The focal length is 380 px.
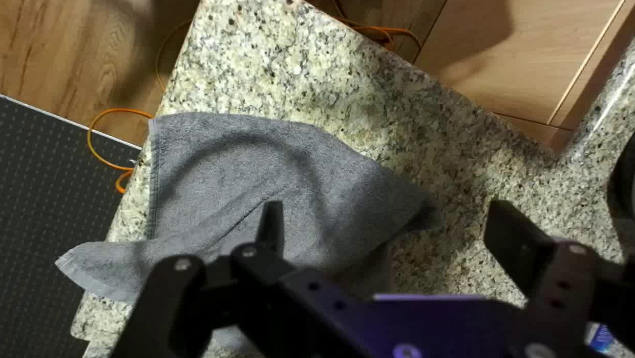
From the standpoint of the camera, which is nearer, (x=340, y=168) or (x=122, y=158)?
(x=340, y=168)

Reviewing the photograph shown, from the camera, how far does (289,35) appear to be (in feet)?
1.421

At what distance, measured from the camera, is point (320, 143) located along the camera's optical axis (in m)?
0.477

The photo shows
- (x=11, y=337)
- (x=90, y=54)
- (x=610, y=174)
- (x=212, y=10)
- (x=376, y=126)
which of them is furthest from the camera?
(x=11, y=337)

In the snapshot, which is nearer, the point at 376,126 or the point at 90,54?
the point at 376,126

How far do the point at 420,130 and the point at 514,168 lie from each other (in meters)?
0.174

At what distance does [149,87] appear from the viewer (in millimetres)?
1308

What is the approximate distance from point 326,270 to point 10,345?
1627 millimetres

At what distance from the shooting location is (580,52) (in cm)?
65.6

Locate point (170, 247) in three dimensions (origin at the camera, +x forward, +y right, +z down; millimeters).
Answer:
(473, -185, 87)

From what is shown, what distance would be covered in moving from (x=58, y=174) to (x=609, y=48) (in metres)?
1.562

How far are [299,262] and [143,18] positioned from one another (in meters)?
1.115

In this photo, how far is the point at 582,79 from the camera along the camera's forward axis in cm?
63.3

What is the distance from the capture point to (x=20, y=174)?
1.289m

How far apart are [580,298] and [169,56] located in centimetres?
140.8

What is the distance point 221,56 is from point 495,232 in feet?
1.190

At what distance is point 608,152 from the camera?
0.598 m

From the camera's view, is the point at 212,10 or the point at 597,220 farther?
the point at 597,220

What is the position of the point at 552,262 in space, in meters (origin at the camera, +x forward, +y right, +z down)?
(0.108, 0.068, 0.024)

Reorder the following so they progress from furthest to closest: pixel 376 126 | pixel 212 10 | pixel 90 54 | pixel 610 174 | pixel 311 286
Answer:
pixel 90 54 > pixel 610 174 > pixel 376 126 > pixel 212 10 > pixel 311 286

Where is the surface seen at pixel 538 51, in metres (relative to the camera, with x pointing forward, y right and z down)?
(0.759, 0.446, -0.257)

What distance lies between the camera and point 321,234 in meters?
0.492

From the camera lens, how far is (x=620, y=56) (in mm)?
576
